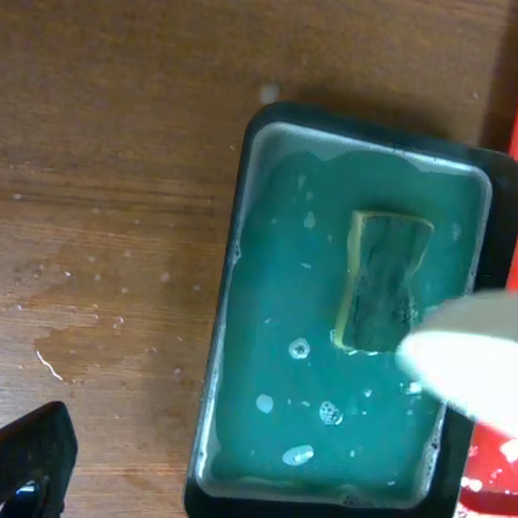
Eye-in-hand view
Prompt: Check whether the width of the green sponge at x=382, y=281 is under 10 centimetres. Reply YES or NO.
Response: YES

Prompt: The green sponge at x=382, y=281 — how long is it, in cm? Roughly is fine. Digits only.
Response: 10

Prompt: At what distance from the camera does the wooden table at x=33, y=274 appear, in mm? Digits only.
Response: 296

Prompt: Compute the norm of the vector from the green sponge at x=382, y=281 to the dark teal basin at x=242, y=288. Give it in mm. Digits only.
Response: 94

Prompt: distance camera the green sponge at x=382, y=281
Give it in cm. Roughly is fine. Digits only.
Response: 32

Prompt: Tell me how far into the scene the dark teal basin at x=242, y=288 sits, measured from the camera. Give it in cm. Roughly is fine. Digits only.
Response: 31

